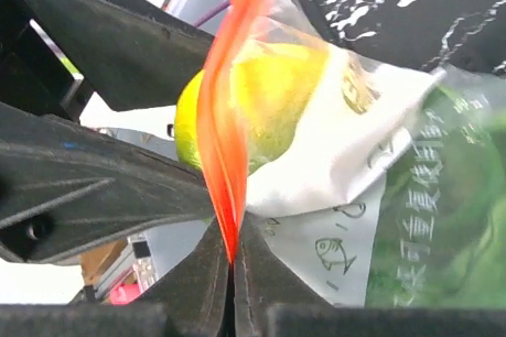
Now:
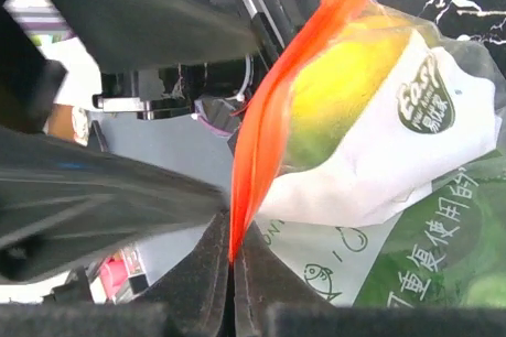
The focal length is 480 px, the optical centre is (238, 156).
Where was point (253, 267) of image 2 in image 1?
on the gripper
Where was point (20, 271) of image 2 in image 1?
moved
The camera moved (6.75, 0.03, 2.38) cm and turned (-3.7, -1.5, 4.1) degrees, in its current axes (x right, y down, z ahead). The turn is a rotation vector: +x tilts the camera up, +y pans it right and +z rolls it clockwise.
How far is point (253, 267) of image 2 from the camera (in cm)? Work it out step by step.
Match in image 1: it moves with the camera, so can't triangulate
Estimated depth ≈ 9.6 cm
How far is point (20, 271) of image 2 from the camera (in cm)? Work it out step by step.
Match in image 1: it moved, so can't triangulate
Estimated depth ≈ 15.8 cm
